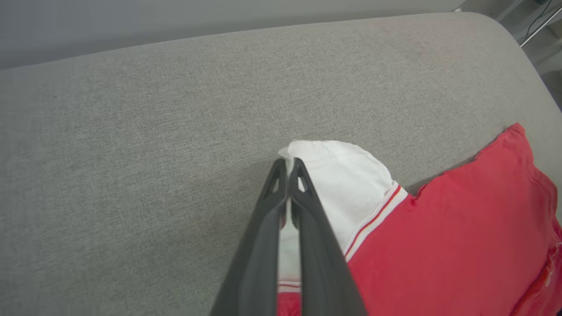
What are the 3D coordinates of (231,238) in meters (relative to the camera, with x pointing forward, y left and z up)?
(0.168, 0.039, -0.070)

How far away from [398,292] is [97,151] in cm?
28.3

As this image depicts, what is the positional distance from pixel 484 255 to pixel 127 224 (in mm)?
352

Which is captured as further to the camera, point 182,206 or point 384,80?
point 384,80

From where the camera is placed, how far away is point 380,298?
0.598 ft

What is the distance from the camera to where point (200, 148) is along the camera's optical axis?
0.607 ft

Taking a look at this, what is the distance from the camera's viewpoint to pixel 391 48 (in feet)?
0.987

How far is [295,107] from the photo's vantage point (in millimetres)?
221

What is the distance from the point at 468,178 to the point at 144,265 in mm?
332

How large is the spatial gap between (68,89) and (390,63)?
13.98 inches

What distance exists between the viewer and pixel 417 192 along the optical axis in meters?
0.222

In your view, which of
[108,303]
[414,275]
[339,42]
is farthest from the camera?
[339,42]

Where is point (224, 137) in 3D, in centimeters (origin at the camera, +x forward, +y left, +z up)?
(19.3, 5.1, 1.1)

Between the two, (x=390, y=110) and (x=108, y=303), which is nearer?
(x=108, y=303)

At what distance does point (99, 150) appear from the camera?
0.544 feet

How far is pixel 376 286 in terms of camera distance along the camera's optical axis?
184 mm

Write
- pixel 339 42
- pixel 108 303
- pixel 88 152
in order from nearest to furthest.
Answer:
pixel 108 303 → pixel 88 152 → pixel 339 42

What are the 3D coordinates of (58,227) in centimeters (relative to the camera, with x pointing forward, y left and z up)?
(14.4, 15.8, -5.5)

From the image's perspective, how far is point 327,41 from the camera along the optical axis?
0.904 ft

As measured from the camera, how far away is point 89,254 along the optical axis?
0.144 meters

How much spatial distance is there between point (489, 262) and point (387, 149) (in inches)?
6.85

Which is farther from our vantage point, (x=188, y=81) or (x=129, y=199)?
(x=188, y=81)

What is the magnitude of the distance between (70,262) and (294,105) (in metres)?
0.219
